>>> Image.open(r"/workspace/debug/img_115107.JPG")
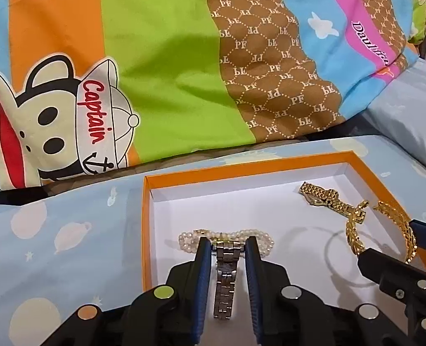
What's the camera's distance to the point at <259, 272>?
approx. 8.7 centimeters
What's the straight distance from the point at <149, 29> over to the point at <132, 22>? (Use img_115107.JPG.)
approx. 2.6 centimeters
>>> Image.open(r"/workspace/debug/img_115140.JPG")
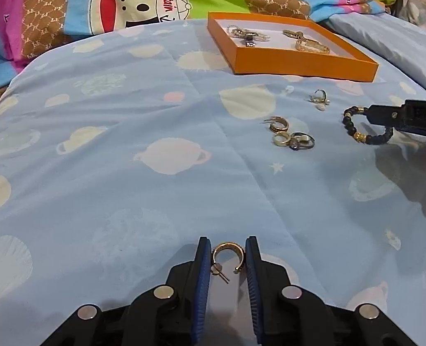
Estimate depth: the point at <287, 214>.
approx. 14.6 centimeters
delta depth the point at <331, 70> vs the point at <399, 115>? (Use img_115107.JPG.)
approx. 4.4 centimeters
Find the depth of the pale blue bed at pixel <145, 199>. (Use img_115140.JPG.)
approx. 14.9 centimeters
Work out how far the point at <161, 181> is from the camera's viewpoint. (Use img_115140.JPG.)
approx. 15.9 centimeters
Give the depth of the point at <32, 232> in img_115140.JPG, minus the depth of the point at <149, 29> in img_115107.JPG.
-15.1 centimeters
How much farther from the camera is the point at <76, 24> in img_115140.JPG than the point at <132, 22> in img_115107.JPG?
11.6 centimeters
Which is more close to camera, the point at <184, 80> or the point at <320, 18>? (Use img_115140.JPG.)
the point at <184, 80>
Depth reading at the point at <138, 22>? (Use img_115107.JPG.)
approx. 27.3 centimeters
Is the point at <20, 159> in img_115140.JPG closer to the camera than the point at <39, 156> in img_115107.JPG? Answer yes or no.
yes
